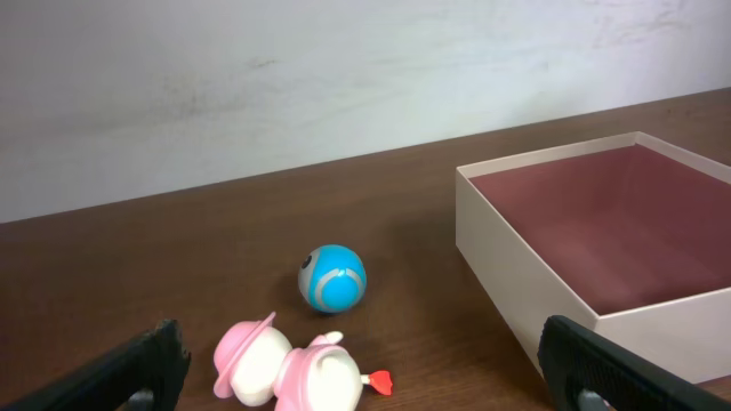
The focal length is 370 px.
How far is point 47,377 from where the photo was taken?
1.030ft

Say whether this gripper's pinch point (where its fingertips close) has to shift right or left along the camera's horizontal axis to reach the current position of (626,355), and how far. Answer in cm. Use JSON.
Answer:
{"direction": "right", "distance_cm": 5.1}

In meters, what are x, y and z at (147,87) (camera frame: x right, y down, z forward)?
(-0.318, -0.173, 0.533)

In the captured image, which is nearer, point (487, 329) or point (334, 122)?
point (487, 329)

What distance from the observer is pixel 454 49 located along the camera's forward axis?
577mm

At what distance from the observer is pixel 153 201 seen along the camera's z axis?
0.587m

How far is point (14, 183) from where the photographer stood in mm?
569

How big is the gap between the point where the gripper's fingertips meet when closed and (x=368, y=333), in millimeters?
228

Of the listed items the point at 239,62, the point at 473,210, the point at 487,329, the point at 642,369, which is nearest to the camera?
the point at 642,369

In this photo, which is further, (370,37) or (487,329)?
(370,37)

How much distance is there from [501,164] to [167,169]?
51.4cm

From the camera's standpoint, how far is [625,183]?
37.9 centimetres

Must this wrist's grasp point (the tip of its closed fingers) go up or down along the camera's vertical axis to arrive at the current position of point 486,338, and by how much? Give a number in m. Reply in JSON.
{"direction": "down", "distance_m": 0.071}

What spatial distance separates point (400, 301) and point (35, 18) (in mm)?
578

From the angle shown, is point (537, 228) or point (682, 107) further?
point (682, 107)

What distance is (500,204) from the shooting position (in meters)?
0.377

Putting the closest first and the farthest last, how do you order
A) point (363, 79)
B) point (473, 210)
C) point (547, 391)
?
point (547, 391), point (473, 210), point (363, 79)

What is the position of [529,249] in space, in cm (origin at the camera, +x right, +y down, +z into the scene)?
(10.5, 2.8, 24.0)

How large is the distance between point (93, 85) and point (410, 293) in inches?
20.80

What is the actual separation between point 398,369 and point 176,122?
0.494m

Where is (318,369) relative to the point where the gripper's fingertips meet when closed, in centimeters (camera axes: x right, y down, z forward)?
(-3.0, 6.9, 13.7)

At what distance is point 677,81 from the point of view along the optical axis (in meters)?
0.669

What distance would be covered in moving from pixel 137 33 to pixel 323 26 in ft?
0.829

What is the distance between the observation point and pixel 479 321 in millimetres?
309

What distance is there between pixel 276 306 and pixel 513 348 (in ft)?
0.691

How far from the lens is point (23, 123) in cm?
52.9

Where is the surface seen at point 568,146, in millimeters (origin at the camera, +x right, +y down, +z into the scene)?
(196, -58, 359)
